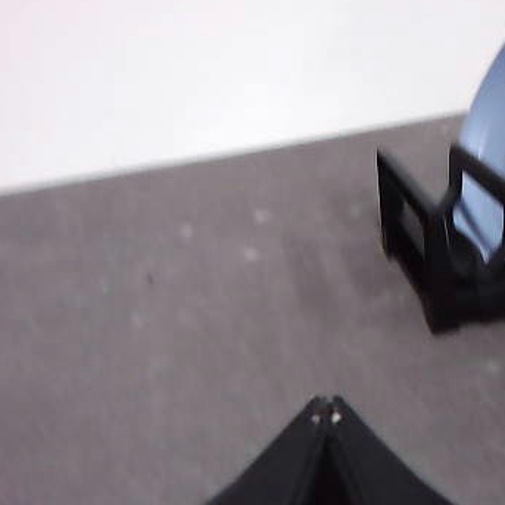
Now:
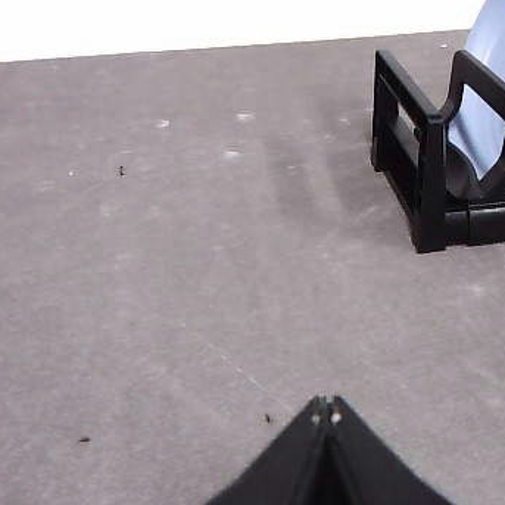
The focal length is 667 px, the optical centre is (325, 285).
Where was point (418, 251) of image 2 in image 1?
[433, 333]
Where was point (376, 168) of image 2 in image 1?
[387, 256]
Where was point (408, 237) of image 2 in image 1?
[423, 321]
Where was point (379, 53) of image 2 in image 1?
[379, 151]
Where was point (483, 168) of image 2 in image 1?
[489, 249]
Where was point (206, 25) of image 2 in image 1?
[221, 135]
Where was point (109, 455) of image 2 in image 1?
out of view
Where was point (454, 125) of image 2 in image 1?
[458, 209]
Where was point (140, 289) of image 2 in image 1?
[172, 392]
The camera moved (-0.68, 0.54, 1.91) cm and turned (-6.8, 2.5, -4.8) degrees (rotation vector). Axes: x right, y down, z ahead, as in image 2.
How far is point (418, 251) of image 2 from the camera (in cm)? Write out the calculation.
In image 1: (433, 333)
Lens distortion: small
With the camera's turn undone = (433, 333) rotated by (6.8, -2.5, 4.8) degrees = (402, 261)
Disparity in x = 402 − 418 = -16 px
Pixels from centre = 402 − 325 = 77 px
Depth = (focal length × move right − pixels from centre × move ahead) / disparity = (667 × (-0.68) − 77 × 1.91) / (-16) = (-453.56 − 147.07) / (-16) = -600.63 / (-16) = 37.5 cm
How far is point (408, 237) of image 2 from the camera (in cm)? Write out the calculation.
In image 1: (423, 321)
Lens distortion: small
With the camera's turn undone = (423, 321) rotated by (6.8, -2.5, 4.8) degrees = (393, 249)
Disparity in x = 393 − 408 = -15 px
Pixels from centre = 393 − 325 = 68 px
Depth = (focal length × move right − pixels from centre × move ahead) / disparity = (667 × (-0.68) − 68 × 1.91) / (-15) = (-453.56 − 129.88) / (-15) = -583.44 / (-15) = 38.9 cm
